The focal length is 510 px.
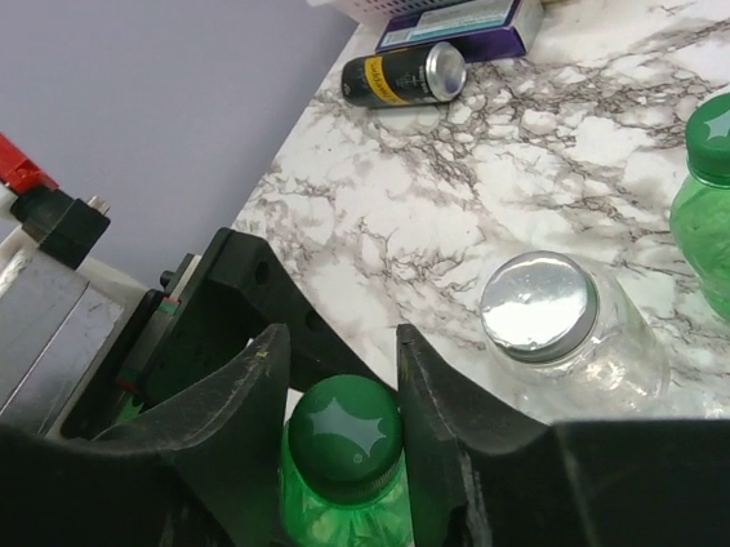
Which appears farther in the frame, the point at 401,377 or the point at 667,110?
the point at 667,110

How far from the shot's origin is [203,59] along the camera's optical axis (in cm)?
65.8

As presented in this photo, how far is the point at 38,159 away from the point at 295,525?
60.3cm

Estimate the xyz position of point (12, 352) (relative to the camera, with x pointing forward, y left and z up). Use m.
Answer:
(0.093, 0.066, -0.015)

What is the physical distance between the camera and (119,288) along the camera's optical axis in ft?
0.482

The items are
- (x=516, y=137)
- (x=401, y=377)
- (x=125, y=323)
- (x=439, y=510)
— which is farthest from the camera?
(x=516, y=137)

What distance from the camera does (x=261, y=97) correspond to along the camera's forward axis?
0.719m

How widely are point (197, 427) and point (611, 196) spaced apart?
1.206 ft

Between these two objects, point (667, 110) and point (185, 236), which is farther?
point (185, 236)

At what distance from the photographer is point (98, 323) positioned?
104 mm

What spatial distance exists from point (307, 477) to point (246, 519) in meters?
0.030

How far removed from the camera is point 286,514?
17.2cm

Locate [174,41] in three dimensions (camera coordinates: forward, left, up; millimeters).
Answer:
(632, 240, 293)

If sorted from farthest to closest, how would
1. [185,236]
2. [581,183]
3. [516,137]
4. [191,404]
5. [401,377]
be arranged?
[185,236] → [516,137] → [581,183] → [401,377] → [191,404]

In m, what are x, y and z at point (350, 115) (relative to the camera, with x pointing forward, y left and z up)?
(0.642, 0.019, 0.201)

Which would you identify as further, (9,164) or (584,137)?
(584,137)

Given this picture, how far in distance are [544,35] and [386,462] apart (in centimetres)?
48.1

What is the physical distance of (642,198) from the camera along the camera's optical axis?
355mm

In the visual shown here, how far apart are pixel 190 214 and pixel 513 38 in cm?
48.2

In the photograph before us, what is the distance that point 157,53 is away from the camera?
0.627 metres

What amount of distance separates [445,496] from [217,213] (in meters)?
0.728

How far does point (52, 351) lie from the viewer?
98 mm

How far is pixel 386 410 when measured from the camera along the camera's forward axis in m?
0.127
